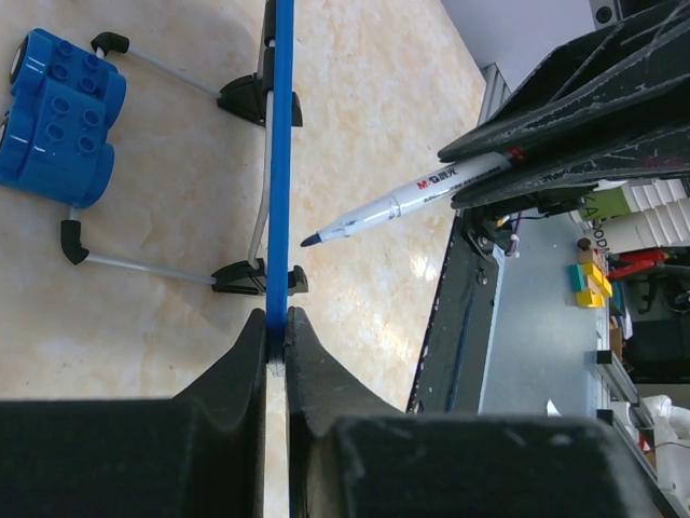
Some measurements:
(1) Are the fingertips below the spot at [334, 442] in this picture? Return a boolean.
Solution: False.
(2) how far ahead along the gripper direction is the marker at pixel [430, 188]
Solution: 1.6 in forward.
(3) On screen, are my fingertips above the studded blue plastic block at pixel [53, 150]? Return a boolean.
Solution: False.
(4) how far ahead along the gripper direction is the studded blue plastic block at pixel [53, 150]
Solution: 4.3 in forward.
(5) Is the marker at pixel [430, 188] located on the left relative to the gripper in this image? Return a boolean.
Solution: False
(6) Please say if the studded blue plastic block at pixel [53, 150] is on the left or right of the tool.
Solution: Left, no doubt.
